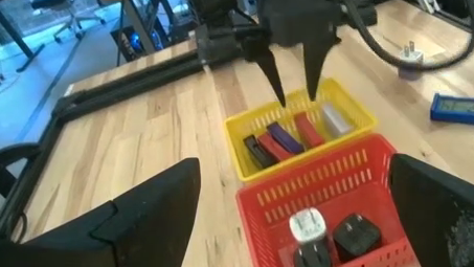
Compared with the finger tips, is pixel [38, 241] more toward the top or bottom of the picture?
Bottom
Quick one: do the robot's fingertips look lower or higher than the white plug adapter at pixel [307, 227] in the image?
Higher
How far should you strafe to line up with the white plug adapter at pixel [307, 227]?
Right by 0.9in
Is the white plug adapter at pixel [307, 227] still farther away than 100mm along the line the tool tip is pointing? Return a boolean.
True
